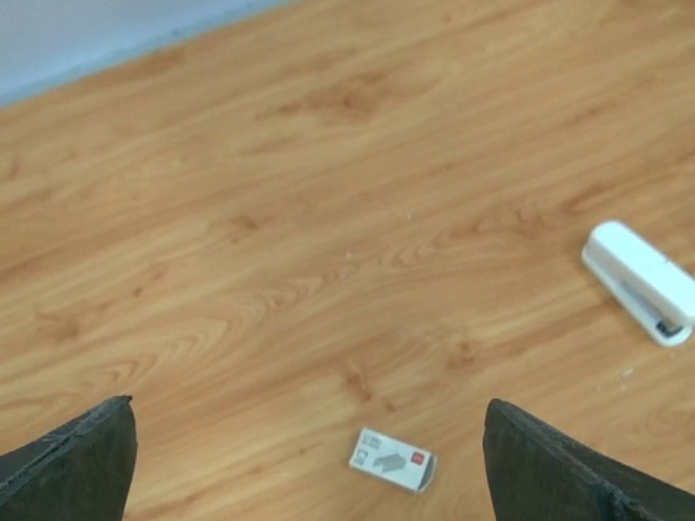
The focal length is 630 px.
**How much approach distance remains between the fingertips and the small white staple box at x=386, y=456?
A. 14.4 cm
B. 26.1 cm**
A

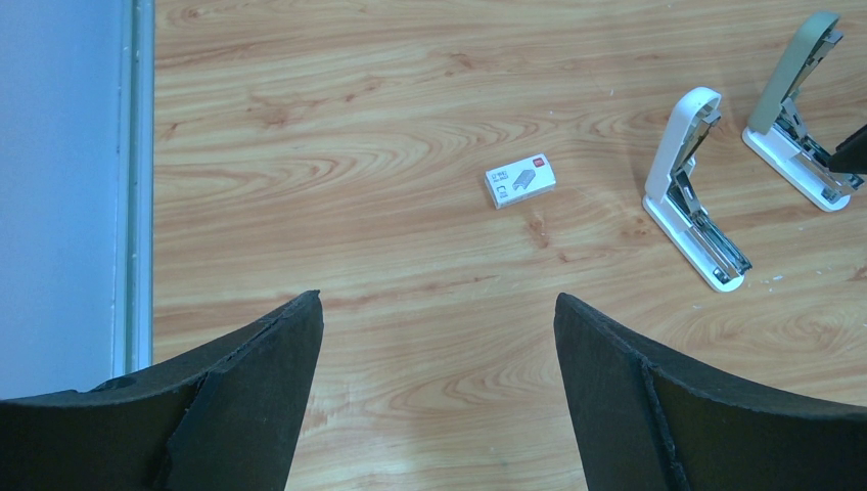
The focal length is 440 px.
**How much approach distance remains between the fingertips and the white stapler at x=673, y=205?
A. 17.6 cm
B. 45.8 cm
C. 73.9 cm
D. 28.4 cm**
A

